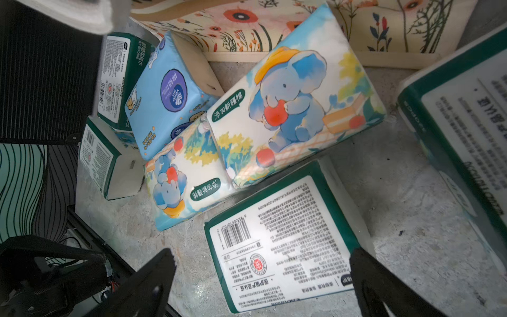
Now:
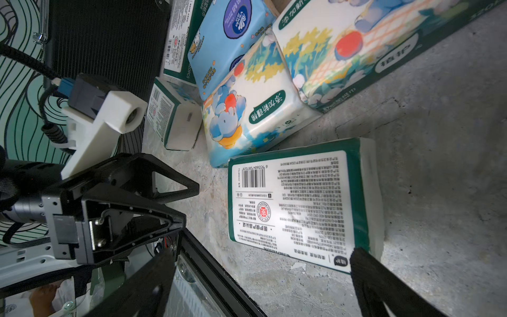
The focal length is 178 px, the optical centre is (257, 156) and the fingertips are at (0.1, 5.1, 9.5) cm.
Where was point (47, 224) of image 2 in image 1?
out of view
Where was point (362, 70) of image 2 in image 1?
[278, 173]
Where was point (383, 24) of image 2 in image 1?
[287, 151]
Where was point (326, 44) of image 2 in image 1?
[249, 151]
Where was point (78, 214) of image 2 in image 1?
out of view
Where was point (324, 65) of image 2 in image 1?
[249, 167]
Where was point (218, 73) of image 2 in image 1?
[158, 138]
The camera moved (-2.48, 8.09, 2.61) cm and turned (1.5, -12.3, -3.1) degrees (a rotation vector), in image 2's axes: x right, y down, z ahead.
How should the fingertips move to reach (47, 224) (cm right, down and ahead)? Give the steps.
Match in image 1: out of view, so can't triangulate
Depth by eye ≈ 14.8 cm
Right of the camera ≈ -17.5 cm
Down from the camera ≈ 5.3 cm
From the fingertips = (right, down, depth) - fingertips = (-17.5, 5.3, 14.8) - (0.1, 5.1, 9.5) = (-17.6, 0.2, 5.3) cm
Between the fingers? no
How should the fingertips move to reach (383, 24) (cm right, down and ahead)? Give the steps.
Match in image 1: (287, 151)
Lens distortion: small
Without the rotation = (287, 151) rotated by (-1.5, 12.3, 3.1) degrees = (329, 158)
Shift in y = 158 - 24 = 134 px
Pixels from centre = 158 - 156 = 2 px
Depth = (focal length × move down - pixels from centre × move ahead) / shift = (178 × 8.09 - 2 × 2.61) / 134 = (1440.02 - 5.22) / 134 = 1434.8 / 134 = 10.7 cm
Right of the camera ≈ 7.5 cm
Down from the camera ≈ -7.4 cm
From the fingertips = (right, down, depth) - fingertips = (7.5, -7.4, 10.7) - (0.1, 5.1, 9.5) = (7.4, -12.5, 1.2) cm
Between the fingers? no
